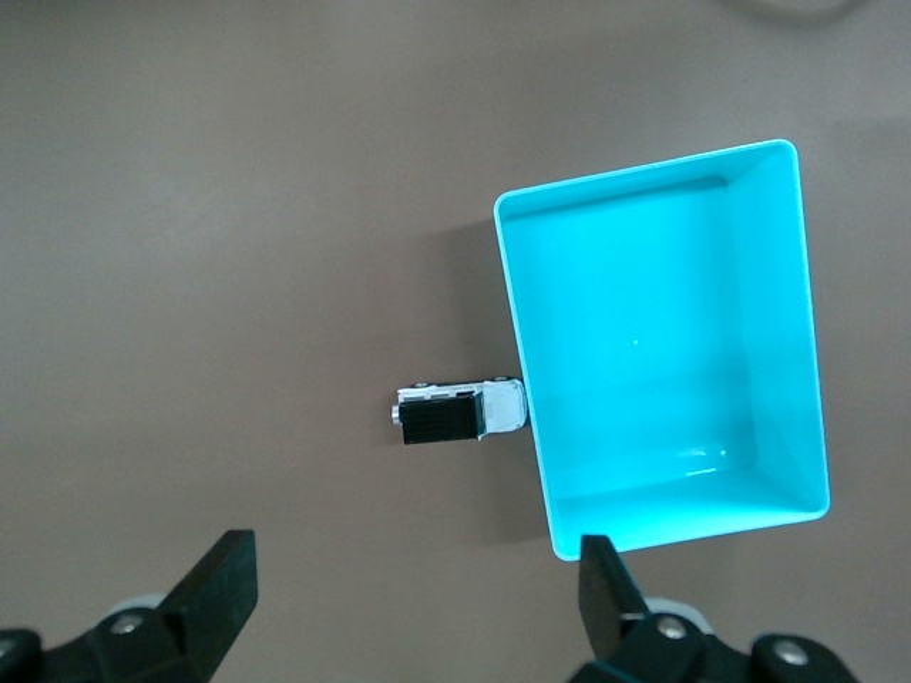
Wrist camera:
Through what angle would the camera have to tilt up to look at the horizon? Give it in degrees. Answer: Approx. 82 degrees.
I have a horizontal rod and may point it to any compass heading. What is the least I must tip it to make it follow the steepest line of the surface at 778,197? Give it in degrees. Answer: Approx. 86 degrees.
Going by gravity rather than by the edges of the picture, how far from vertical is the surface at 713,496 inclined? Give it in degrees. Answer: Approx. 0 degrees.
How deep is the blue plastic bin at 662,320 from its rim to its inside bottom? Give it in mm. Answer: Approx. 95mm.
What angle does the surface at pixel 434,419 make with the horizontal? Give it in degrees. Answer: Approx. 1 degree.
